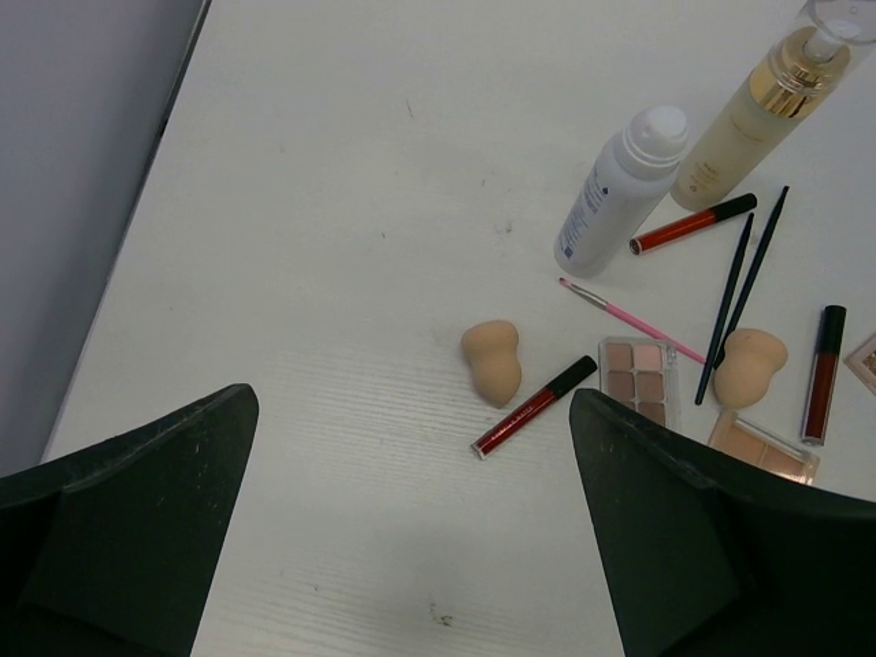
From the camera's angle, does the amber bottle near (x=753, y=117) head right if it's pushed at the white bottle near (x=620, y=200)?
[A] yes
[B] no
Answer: B
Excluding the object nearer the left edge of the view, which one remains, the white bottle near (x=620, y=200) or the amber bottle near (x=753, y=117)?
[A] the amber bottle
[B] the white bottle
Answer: A
